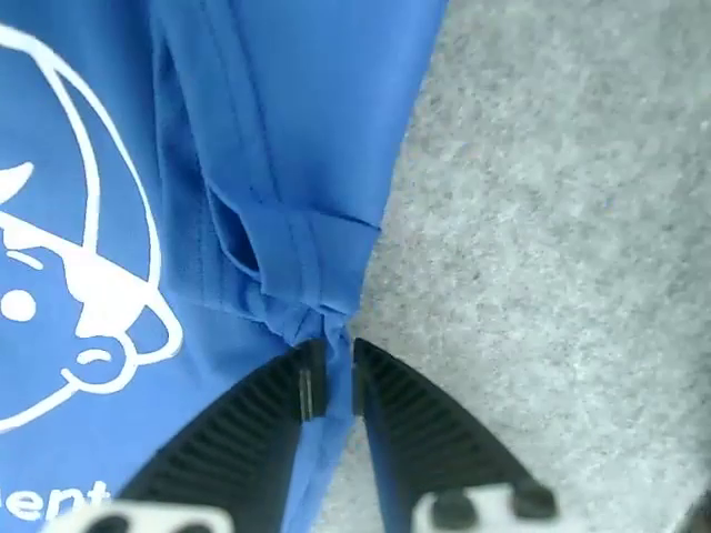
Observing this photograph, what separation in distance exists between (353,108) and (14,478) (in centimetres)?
17.4

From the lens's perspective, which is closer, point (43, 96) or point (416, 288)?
point (43, 96)

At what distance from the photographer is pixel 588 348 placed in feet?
0.627

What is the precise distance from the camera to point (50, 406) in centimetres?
16.9

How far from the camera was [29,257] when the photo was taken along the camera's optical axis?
5.88 inches

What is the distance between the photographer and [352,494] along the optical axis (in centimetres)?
21.9

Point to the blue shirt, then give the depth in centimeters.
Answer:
[278, 111], 13.2 centimeters

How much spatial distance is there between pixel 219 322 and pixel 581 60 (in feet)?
0.443

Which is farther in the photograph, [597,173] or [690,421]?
[690,421]

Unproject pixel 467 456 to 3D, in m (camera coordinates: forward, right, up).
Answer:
(0.088, 0.020, -0.033)

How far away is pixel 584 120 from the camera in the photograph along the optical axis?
0.512 ft

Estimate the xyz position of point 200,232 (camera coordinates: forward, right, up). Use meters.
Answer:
(0.143, -0.044, 0.010)

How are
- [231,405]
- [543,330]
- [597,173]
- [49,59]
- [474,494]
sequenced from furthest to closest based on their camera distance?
[543,330] → [597,173] → [49,59] → [231,405] → [474,494]

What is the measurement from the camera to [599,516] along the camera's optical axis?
0.747 feet

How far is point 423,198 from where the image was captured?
0.165m

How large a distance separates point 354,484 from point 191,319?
0.110 meters

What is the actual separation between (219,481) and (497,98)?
12.9cm

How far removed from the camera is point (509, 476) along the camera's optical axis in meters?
0.082
